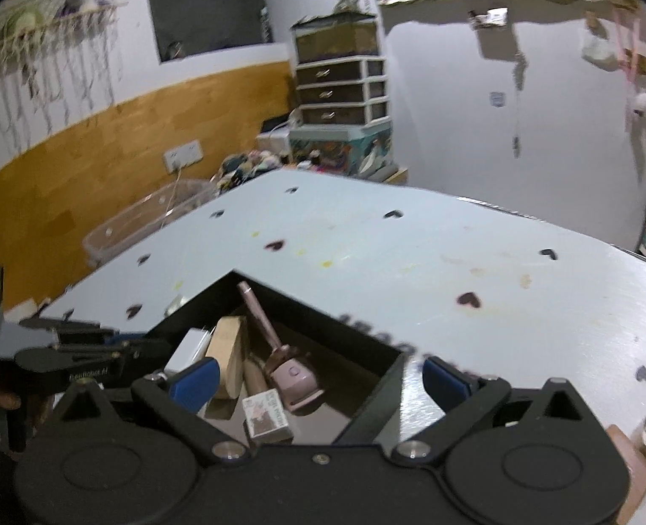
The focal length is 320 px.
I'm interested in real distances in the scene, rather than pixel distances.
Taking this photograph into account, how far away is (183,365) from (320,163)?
1124mm

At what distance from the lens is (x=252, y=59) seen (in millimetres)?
1269

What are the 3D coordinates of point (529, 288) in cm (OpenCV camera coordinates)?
(25.1, 2.8, 32.3)

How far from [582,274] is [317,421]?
0.386m

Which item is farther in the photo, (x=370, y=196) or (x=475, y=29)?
(x=475, y=29)

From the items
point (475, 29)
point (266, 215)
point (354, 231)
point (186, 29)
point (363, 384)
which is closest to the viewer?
point (363, 384)

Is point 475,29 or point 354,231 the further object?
point 475,29

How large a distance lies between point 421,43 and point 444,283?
1126 mm

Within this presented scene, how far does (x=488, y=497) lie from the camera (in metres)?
0.036

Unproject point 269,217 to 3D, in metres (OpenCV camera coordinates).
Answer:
(-0.100, -0.085, 0.577)

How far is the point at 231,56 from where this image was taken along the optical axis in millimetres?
1184

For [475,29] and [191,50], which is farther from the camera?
[191,50]

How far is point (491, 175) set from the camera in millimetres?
1101

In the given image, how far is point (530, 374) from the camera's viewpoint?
232 mm

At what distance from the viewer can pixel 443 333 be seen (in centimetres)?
29.6

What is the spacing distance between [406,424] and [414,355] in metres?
0.073

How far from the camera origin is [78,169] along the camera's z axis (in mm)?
858

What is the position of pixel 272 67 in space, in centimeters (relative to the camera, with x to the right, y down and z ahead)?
(-25.6, -99.4, 136.4)

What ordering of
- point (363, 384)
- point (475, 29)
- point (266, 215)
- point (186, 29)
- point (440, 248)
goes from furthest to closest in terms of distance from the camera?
point (186, 29), point (475, 29), point (266, 215), point (440, 248), point (363, 384)

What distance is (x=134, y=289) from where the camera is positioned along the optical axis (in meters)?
0.450

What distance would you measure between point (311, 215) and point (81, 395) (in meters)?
0.508

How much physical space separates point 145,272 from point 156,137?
85.3 cm

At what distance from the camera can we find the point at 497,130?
99.4cm
